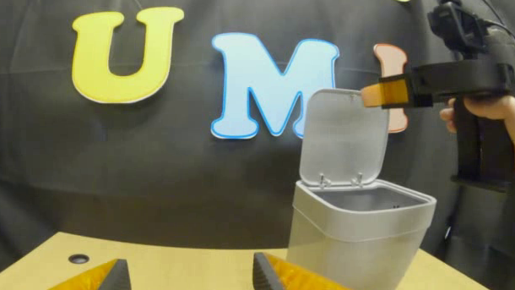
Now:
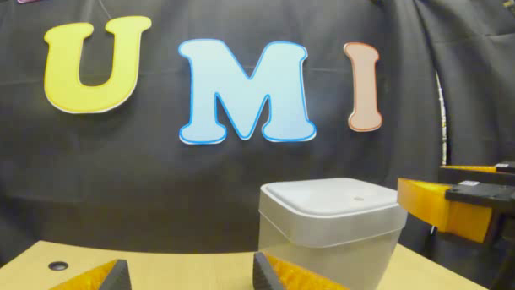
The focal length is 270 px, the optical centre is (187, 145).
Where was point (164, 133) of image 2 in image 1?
[194, 126]
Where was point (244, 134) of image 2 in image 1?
[275, 130]
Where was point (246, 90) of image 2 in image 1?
[278, 86]
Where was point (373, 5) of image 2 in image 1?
[401, 7]
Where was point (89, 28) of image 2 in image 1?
[119, 17]
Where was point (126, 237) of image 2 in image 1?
[150, 230]
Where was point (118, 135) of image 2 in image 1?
[147, 127]
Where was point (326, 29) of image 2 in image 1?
[357, 28]
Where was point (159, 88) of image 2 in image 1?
[190, 80]
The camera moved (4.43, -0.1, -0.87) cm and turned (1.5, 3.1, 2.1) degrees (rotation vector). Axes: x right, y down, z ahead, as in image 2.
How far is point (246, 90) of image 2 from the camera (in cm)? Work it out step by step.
Match in image 1: (278, 86)
Lens distortion: too large to triangulate
Depth by eye ≈ 72.5 cm
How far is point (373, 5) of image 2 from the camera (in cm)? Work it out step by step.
Match in image 1: (401, 7)
Lens distortion: too large to triangulate
Depth by eye ≈ 73.6 cm
